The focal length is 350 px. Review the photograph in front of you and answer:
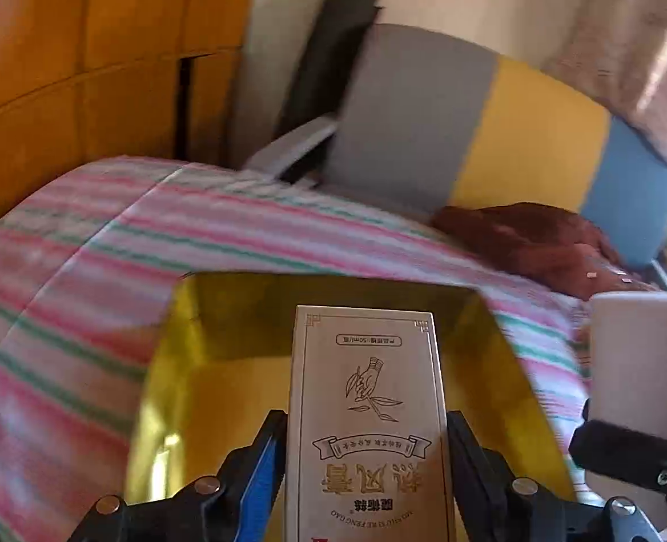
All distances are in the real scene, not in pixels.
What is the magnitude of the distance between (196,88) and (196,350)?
3.332 ft

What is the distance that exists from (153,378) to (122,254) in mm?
216

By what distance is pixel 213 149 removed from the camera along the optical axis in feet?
4.048

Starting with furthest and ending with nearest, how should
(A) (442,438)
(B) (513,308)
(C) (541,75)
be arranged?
(C) (541,75) → (B) (513,308) → (A) (442,438)

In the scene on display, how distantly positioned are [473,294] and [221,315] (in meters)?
0.234

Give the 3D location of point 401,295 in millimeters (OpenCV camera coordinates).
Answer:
(61, 22, 316)

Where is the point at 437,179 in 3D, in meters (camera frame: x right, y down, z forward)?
(0.288, -0.266, 0.947)

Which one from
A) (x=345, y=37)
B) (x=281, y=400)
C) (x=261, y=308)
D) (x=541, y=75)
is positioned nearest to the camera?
(x=281, y=400)

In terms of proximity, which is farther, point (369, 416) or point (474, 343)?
point (474, 343)

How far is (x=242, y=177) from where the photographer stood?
0.535 meters

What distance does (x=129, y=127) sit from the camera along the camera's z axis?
778 mm

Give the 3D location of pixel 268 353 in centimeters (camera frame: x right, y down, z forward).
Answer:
(-5.6, 6.8, 28.8)

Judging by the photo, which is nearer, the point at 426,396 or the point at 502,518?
the point at 502,518

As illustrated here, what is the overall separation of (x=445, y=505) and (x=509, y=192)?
988 mm

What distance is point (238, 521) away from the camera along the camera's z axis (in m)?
0.062

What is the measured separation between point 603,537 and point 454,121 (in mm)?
998

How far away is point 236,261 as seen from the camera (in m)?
0.373

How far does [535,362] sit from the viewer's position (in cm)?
32.4

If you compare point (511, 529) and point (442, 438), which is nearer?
point (511, 529)

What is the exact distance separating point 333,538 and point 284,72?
55.26 inches

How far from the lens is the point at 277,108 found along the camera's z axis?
1269 mm

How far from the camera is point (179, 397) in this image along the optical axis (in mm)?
238

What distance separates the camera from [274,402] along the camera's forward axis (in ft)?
0.823
